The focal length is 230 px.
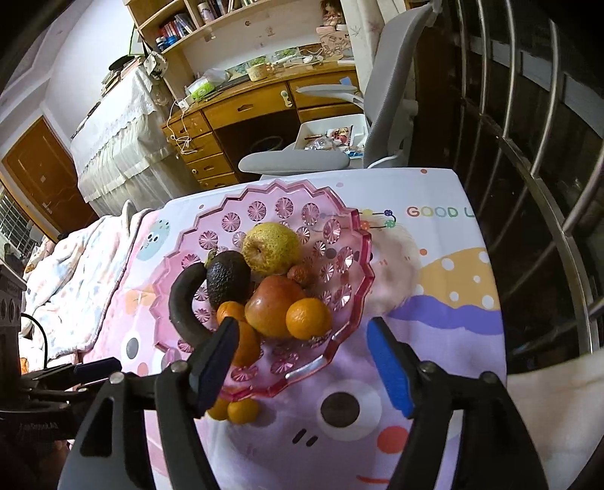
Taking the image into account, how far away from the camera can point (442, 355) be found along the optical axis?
0.199 metres

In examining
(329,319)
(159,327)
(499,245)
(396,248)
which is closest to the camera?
(329,319)

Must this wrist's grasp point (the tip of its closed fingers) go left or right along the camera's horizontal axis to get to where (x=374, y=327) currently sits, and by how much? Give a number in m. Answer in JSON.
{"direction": "right", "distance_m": 0.035}

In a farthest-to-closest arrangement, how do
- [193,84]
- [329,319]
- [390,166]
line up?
[193,84], [390,166], [329,319]

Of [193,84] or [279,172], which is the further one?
[193,84]

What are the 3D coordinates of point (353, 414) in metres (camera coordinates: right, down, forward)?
(0.051, 0.158, 0.193)

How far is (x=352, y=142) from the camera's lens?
733 millimetres

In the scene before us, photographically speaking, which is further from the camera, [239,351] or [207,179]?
[207,179]

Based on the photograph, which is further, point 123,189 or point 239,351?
point 123,189

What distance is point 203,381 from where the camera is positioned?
0.236 feet

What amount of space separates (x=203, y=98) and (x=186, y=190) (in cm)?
68.0

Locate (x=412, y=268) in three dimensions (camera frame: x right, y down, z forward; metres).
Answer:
(0.135, 0.011, 0.263)

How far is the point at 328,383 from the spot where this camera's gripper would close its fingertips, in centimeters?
13.3

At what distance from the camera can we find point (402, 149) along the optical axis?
485 mm

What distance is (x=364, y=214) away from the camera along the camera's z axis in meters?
0.328

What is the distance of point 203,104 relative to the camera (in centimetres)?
92.8

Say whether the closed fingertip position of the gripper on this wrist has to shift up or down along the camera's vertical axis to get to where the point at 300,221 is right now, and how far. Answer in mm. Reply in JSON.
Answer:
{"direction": "up", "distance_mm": 87}

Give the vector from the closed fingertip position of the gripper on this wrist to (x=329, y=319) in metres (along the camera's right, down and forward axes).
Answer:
(0.022, 0.014, 0.062)

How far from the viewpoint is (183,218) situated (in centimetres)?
45.7

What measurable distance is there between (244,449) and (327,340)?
0.173 metres

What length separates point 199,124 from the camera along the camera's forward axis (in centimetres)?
103.1

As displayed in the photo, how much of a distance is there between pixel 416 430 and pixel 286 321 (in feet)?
0.526

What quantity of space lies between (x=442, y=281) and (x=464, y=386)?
20.8cm

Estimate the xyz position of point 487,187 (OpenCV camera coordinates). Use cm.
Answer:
(42.7, -16.9, 39.0)

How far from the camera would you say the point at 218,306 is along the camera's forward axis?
0.873ft

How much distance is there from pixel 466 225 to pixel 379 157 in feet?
0.919

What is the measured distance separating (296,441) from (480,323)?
24.2 centimetres
